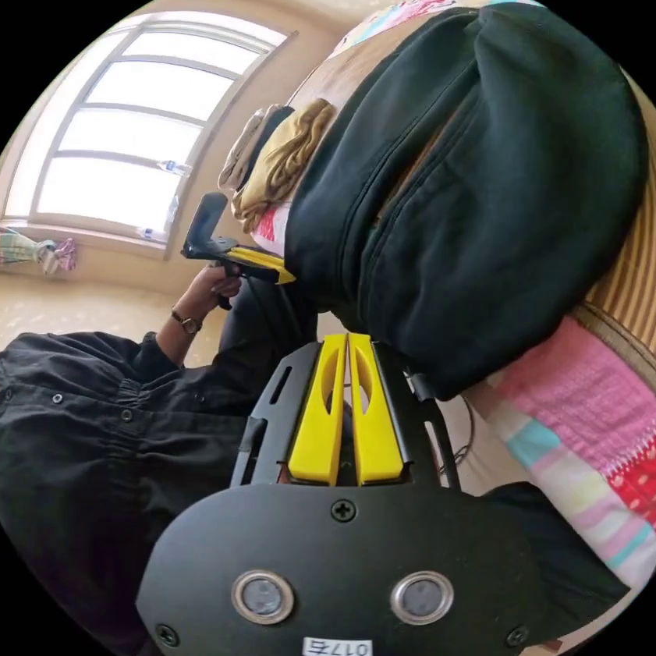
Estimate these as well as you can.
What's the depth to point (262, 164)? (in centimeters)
40

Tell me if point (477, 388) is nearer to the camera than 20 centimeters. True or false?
true

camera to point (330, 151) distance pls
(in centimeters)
25

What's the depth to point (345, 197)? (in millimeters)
215

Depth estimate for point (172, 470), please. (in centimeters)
16

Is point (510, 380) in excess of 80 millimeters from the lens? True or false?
true

